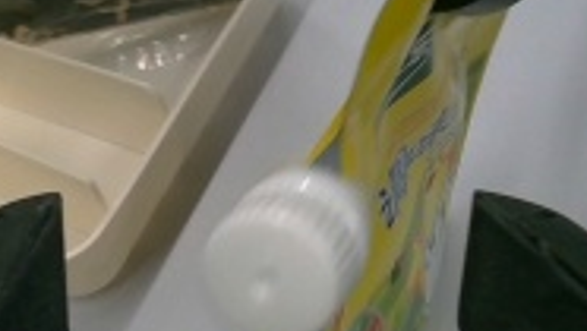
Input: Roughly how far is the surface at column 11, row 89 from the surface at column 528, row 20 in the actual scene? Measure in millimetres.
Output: Roughly 268 mm.
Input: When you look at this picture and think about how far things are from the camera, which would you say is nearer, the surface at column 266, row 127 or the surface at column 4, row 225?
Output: The surface at column 4, row 225.
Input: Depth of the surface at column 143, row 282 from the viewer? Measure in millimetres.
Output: Roughly 297 mm.
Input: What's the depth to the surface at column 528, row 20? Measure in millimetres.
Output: Roughly 379 mm.
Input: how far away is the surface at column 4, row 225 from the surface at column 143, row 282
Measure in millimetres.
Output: Roughly 215 mm.
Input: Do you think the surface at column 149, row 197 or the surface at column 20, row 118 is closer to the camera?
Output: The surface at column 149, row 197.
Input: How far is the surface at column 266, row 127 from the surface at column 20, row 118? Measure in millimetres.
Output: Roughly 129 mm.
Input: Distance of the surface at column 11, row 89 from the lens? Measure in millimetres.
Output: Roughly 331 mm.
